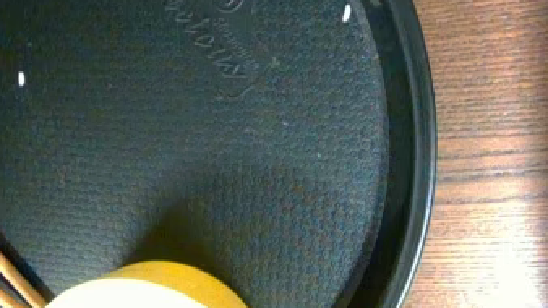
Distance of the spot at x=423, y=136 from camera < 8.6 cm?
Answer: No.
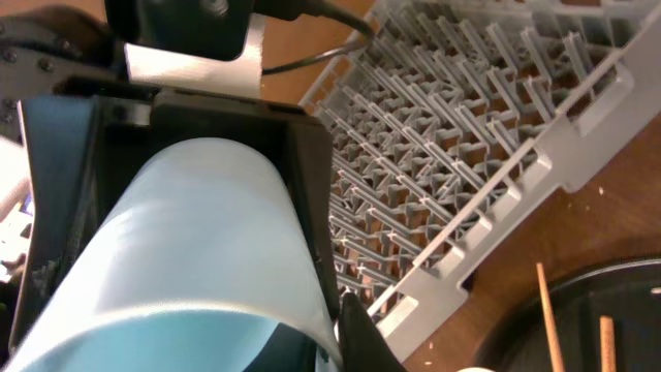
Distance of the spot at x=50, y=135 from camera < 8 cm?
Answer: No.
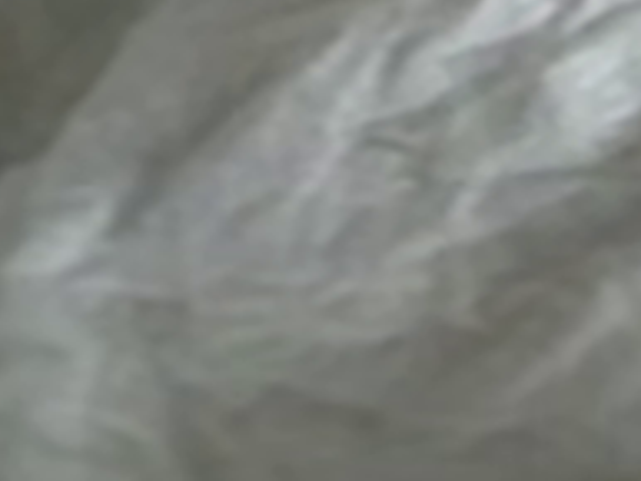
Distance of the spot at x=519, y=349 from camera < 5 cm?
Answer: No.
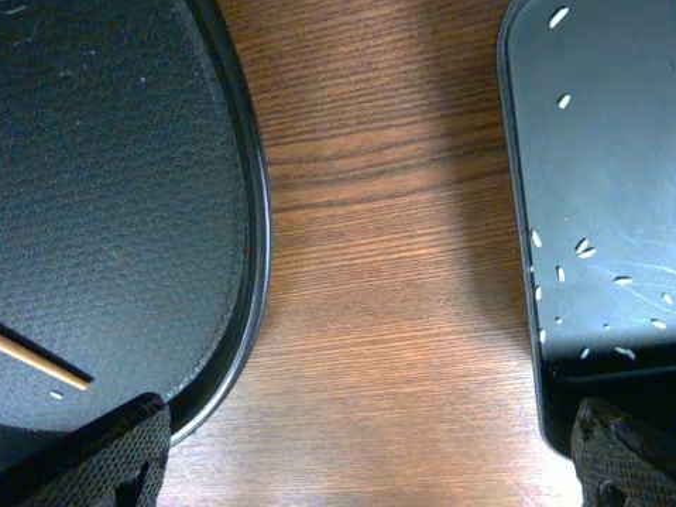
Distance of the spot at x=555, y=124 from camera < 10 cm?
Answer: No.
